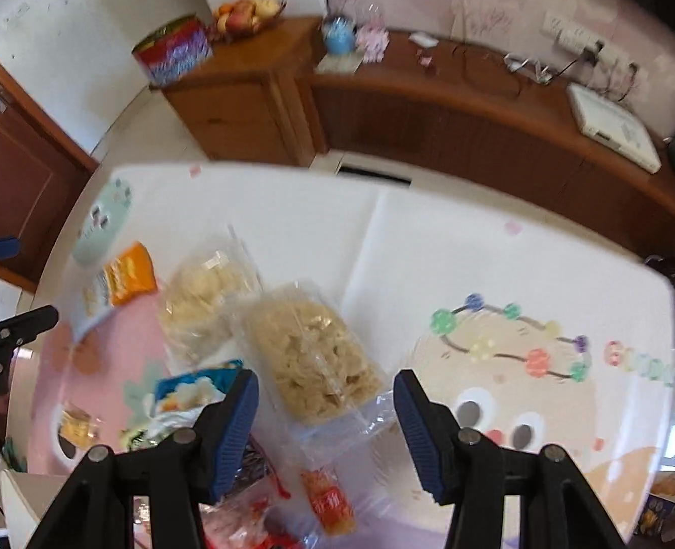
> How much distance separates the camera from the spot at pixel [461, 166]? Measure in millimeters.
Somewhere near 921 mm.
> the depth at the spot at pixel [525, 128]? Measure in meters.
Around 0.644 m.
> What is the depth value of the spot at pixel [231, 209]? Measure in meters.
It's about 0.247 m away.
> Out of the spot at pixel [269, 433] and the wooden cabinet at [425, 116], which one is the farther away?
the wooden cabinet at [425, 116]
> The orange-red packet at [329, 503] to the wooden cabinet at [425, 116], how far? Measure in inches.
Close to 35.6 in.
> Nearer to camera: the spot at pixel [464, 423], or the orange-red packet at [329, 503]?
The orange-red packet at [329, 503] is the nearer one.
